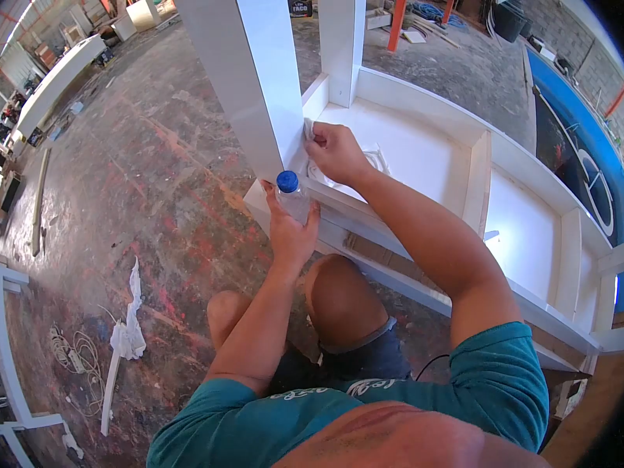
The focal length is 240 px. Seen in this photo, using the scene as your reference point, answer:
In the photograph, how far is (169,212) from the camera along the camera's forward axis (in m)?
1.051

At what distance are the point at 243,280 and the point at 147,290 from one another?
1.709 feet

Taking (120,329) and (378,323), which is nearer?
(378,323)

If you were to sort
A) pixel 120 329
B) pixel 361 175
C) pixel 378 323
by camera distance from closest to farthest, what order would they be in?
pixel 361 175, pixel 378 323, pixel 120 329

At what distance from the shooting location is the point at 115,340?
0.807m

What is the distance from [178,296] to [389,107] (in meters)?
1.087

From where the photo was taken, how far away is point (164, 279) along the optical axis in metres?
0.947

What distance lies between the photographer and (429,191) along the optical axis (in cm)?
50.0

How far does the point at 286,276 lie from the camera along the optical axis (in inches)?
15.53

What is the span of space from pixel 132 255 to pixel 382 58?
2071 millimetres

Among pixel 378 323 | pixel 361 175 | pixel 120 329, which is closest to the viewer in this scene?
pixel 361 175

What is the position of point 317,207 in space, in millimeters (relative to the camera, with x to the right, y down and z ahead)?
(10, -46, 421)

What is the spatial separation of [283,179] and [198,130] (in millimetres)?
1197

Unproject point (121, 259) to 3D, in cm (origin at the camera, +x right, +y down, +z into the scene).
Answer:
(-100.3, 14.2, 97.2)

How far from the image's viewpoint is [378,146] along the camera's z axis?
54.0cm

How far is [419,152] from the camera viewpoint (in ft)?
1.765

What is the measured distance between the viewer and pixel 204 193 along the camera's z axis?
3.491ft

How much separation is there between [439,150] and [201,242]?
38.56 inches

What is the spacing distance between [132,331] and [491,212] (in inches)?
60.16

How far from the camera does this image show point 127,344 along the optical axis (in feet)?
2.665

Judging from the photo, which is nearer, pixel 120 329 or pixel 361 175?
pixel 361 175

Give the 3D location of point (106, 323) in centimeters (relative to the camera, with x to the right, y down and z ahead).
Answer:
(-106.5, 48.9, 84.7)
